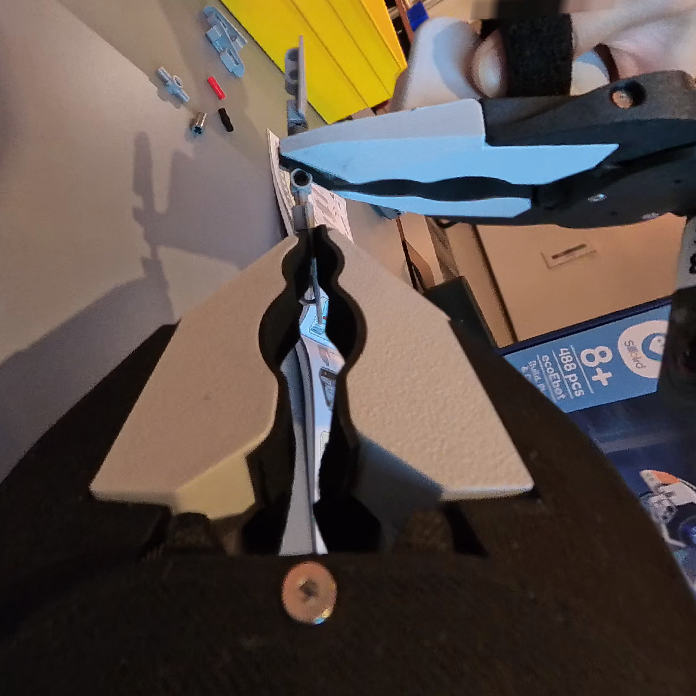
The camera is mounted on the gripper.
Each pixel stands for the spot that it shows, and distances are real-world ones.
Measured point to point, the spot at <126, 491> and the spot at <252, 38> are 43.9 centimetres apart.
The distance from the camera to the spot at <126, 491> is 6.7 centimetres.
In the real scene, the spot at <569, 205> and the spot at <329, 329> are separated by 12.1 centimetres, point to point.
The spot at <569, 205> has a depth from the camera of 17.6 centimetres.
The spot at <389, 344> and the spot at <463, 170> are 8.1 centimetres apart.
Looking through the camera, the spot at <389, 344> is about 9.1 centimetres away.
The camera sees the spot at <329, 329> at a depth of 11.0 centimetres.
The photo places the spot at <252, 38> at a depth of 37.7 centimetres.
